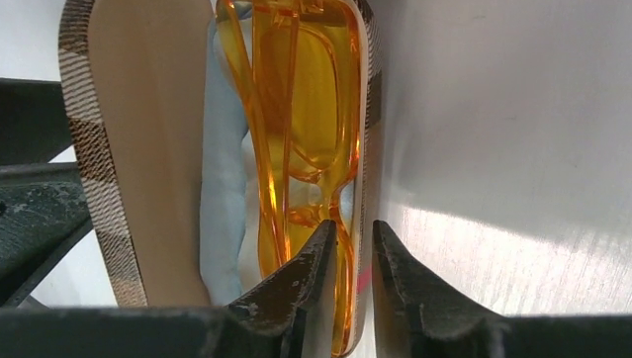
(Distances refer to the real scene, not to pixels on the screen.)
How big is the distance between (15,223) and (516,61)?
15.6 centimetres

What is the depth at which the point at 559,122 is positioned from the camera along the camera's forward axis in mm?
111

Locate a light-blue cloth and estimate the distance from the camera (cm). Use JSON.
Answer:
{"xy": [224, 189], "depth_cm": 14.9}

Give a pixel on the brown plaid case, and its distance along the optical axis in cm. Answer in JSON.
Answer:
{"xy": [137, 138], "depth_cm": 11.7}

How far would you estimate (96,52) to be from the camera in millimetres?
100

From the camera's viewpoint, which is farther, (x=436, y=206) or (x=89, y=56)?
(x=436, y=206)

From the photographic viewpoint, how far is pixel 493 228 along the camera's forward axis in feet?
0.445

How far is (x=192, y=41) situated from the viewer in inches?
5.10

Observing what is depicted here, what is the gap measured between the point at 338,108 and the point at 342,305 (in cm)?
7.4

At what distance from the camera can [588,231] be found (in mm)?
117

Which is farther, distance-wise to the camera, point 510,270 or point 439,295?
point 510,270

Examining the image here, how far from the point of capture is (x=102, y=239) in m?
0.122

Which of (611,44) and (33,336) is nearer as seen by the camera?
(33,336)

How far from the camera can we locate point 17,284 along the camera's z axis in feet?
0.472

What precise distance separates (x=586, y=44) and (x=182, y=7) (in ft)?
0.358

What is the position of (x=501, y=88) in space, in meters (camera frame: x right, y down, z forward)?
(0.054, -0.026, 0.118)

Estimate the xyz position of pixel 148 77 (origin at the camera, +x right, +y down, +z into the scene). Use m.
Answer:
(-0.044, -0.027, 0.117)

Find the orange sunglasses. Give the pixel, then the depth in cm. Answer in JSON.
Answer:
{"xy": [298, 110], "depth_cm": 13.5}

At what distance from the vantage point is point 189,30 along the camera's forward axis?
0.128 meters
